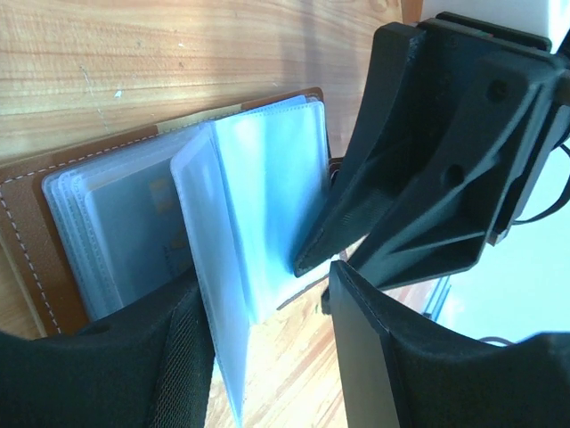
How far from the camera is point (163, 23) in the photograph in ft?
0.45

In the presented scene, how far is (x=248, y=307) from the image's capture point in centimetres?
17.2

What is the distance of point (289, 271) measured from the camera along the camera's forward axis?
0.628ft

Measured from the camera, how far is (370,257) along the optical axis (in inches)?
6.47

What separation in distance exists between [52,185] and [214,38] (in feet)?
0.31

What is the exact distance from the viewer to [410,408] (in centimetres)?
6.0

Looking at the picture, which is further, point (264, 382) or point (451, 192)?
point (264, 382)

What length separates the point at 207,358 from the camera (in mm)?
115

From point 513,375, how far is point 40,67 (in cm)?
12.5

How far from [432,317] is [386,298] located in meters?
0.55

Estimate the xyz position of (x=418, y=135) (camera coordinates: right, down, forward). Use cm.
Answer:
(6.4, -3.8, 18.7)

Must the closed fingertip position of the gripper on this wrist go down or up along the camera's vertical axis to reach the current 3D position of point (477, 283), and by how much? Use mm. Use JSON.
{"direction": "down", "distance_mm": 111}

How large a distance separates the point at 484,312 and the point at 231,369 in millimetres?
734

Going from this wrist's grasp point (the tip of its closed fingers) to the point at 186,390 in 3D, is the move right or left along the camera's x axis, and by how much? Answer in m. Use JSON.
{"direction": "left", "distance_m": 0.020}

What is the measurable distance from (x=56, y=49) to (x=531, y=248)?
2.426 ft

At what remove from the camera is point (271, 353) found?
0.696ft

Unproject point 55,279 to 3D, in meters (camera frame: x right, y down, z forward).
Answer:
(-0.065, 0.018, 0.106)

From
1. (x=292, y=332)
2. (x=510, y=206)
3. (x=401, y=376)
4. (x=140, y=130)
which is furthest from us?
(x=292, y=332)

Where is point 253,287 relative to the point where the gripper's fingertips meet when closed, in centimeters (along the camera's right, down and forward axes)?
(-1.1, 1.3, 2.5)

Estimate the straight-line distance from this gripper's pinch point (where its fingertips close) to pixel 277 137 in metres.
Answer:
0.06

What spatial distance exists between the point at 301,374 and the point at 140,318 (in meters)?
0.18

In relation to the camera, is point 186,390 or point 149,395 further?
point 186,390

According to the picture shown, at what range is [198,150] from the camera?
0.13 metres

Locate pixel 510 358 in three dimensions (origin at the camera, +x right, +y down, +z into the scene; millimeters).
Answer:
(23, 15, 39)

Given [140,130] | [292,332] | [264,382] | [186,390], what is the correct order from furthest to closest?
1. [292,332]
2. [264,382]
3. [140,130]
4. [186,390]

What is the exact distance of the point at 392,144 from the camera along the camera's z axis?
0.18m
